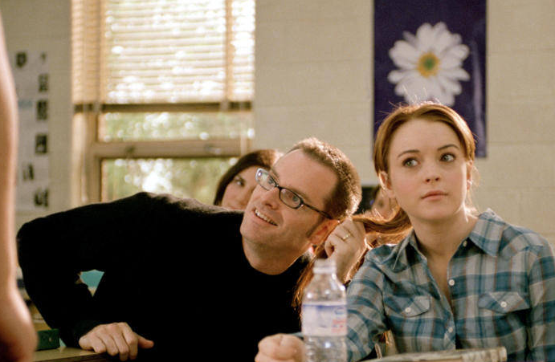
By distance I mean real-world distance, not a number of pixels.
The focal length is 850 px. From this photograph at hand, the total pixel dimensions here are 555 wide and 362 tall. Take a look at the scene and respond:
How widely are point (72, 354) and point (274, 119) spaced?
11.0 ft

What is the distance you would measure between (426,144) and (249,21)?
147 inches

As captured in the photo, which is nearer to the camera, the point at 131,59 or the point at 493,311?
the point at 493,311

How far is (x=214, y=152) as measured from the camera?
5.40 m

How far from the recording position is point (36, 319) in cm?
468

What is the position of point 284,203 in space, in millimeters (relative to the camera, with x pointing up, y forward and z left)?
(-54, 2033, -17)

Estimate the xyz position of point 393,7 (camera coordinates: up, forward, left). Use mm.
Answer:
(999, 4923, -667)

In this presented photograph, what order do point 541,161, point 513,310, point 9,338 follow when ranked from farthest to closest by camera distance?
point 541,161, point 513,310, point 9,338

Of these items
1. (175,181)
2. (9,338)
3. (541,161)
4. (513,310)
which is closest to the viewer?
(9,338)

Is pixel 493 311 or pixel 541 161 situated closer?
pixel 493 311

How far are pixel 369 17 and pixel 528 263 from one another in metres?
3.53

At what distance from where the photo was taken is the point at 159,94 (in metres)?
5.56

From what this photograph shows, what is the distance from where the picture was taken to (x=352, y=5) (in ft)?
16.4

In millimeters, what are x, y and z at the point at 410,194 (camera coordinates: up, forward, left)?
(-28, 1732, -270)

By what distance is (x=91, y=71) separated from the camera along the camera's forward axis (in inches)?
223

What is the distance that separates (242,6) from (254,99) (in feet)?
2.03

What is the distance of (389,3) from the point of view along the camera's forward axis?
16.2 feet

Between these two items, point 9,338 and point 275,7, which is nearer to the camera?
point 9,338

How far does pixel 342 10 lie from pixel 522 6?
103 cm

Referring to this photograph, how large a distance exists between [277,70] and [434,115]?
346 cm

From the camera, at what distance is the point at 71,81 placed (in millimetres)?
5583

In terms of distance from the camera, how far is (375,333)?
5.51ft

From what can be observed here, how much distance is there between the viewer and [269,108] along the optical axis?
5177 millimetres
